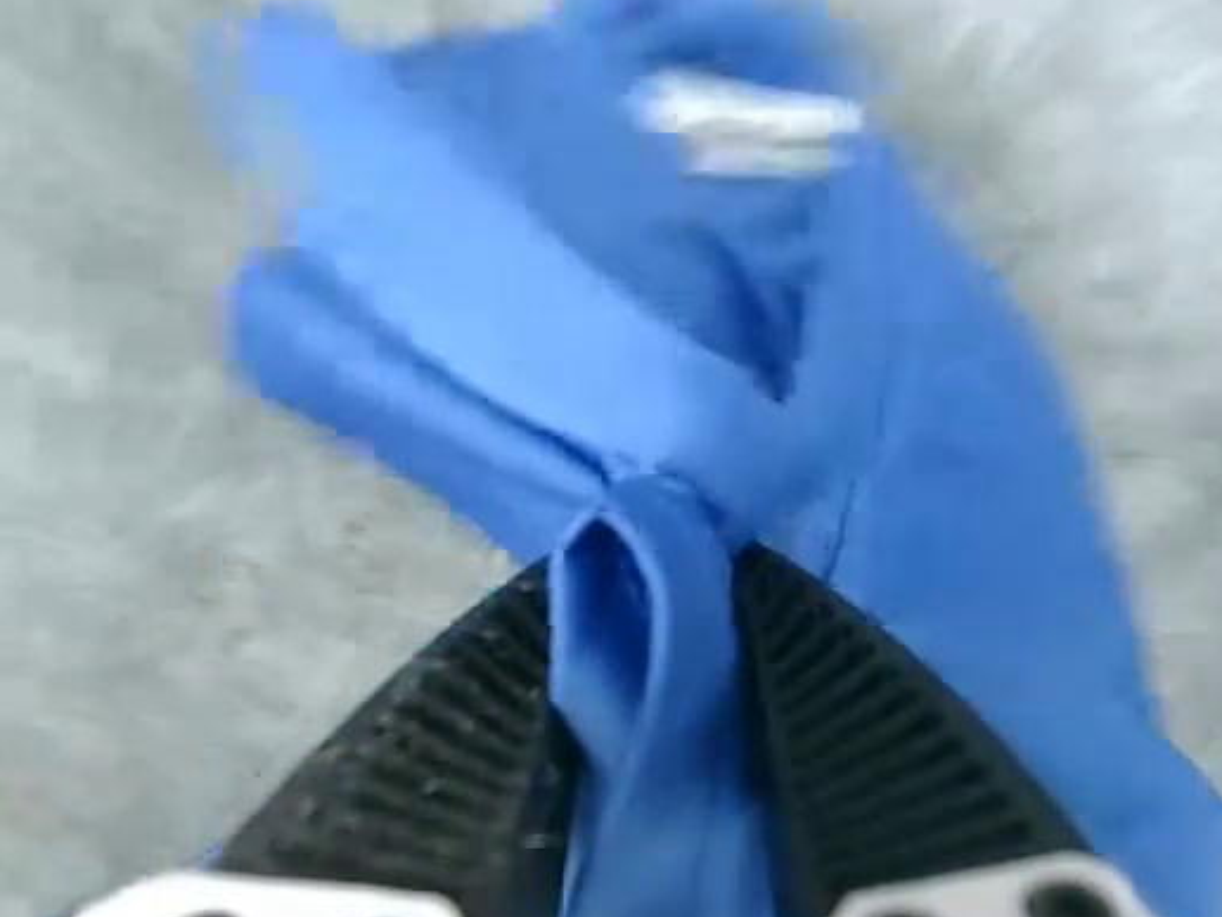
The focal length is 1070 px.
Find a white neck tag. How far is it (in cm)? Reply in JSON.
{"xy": [749, 126], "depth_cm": 16.1}
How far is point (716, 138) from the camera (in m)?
0.161
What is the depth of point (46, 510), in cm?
19.6
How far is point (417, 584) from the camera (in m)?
0.200
